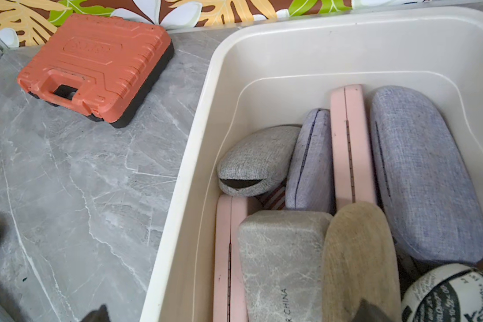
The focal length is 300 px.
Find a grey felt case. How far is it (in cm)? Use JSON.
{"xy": [435, 218], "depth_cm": 20.1}
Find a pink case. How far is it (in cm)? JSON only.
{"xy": [350, 129], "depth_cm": 26.6}
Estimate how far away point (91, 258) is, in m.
0.415
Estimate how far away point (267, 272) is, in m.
0.214
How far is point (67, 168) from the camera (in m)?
0.506
